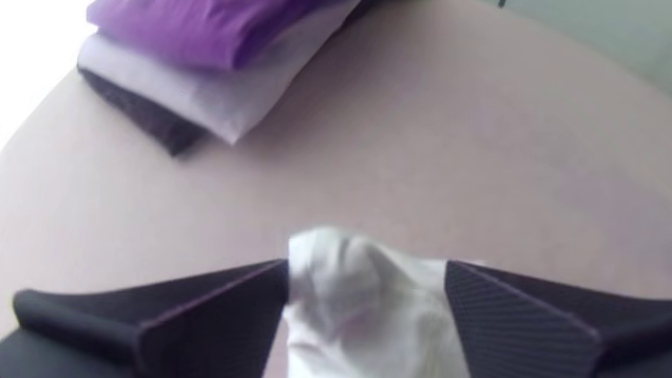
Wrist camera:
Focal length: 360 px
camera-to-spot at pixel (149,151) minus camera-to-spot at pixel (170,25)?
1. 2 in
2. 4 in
1
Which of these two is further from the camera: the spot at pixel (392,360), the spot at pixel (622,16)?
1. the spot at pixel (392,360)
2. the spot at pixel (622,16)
2
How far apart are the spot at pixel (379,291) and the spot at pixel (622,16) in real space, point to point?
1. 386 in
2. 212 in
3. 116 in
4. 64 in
4
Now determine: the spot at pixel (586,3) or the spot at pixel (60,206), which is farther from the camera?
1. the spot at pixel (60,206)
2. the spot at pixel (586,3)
2
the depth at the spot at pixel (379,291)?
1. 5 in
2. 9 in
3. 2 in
1
